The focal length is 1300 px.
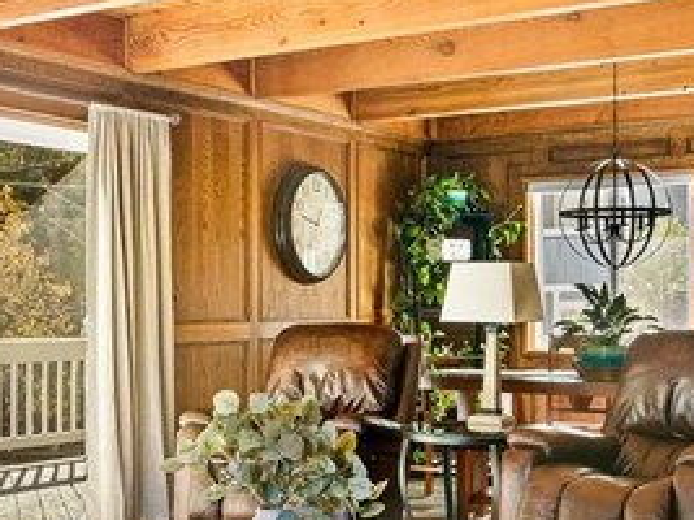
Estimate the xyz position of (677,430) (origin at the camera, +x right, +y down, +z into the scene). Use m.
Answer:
(1.31, 0.69, 5.32)

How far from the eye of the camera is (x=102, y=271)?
6.42 m

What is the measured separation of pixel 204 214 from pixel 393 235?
2223 mm

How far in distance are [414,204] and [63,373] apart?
331 centimetres

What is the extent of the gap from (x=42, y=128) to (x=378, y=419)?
2167 millimetres

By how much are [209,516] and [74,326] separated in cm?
147

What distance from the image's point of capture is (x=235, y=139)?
767 centimetres

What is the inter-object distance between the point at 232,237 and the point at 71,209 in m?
1.25

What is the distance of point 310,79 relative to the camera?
7.61m

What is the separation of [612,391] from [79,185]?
2.87 metres

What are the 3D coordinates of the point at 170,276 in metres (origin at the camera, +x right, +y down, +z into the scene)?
(-0.94, 0.09, 6.88)

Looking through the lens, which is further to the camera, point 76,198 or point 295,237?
point 295,237

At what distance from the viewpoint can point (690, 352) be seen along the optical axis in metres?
5.44

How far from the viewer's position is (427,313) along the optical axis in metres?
9.31

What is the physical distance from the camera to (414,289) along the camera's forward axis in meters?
9.20

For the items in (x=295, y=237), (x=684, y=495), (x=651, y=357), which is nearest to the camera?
(x=684, y=495)

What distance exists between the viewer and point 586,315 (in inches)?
275

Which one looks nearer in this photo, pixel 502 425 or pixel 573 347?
pixel 502 425

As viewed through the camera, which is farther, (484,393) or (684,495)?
(484,393)

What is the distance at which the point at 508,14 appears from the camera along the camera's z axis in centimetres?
578

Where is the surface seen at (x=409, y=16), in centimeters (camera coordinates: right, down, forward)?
(28, -110, 599)

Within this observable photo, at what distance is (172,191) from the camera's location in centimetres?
712

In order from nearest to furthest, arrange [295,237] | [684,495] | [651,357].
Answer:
[684,495]
[651,357]
[295,237]
